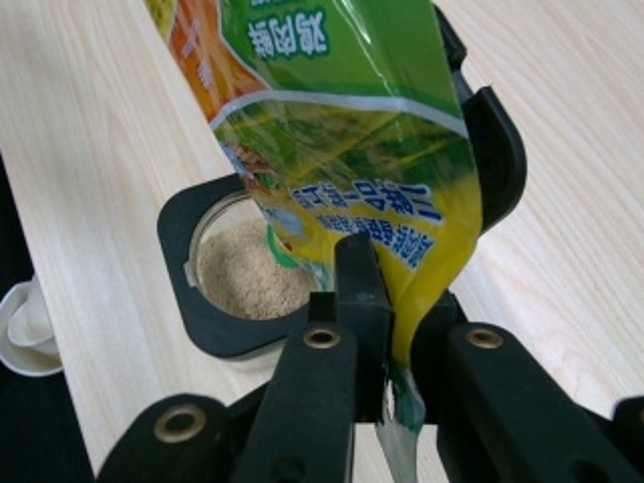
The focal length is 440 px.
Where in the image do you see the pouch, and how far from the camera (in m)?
(345, 121), 0.077 m

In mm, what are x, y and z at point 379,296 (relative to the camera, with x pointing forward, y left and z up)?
(81, -11, -10)

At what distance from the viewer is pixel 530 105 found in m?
0.316

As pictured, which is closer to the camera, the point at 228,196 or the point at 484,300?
the point at 228,196

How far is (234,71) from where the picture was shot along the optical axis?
9.0cm

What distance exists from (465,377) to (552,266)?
24.2cm

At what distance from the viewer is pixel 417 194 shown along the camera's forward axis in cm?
7.7

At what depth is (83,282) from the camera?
0.830ft

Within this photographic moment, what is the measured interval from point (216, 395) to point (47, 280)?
0.117 m

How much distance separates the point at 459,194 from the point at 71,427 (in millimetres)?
373

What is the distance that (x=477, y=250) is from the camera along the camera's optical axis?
27.4cm

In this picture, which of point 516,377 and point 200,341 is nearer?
point 516,377

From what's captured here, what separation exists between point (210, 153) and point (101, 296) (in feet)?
0.354

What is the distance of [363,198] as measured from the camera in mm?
90

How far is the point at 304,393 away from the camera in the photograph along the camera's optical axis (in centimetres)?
6.1

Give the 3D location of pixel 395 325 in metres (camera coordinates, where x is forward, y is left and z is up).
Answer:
(0.083, -0.014, -0.016)

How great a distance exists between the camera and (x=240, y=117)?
108 mm

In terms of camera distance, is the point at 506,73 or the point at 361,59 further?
the point at 506,73
